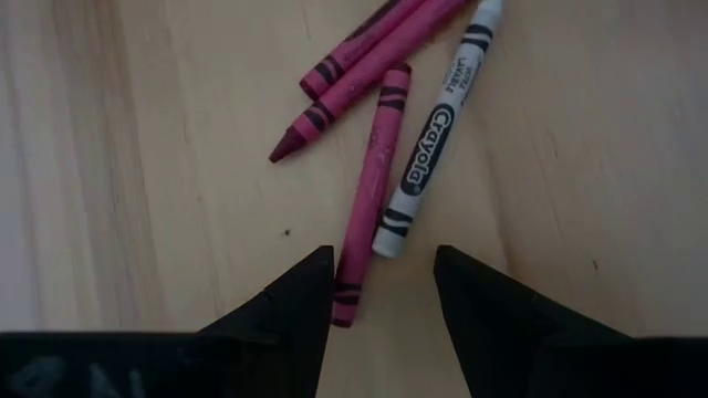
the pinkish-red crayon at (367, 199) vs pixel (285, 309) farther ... The pinkish-red crayon at (367, 199)
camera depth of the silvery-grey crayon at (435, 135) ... 10.3 centimeters
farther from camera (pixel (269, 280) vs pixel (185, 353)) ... Pixel (269, 280)
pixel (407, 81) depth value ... 10.5 centimeters
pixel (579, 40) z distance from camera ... 10.1 centimeters
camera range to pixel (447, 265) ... 9.6 centimeters
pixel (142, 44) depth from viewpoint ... 12.1 centimeters
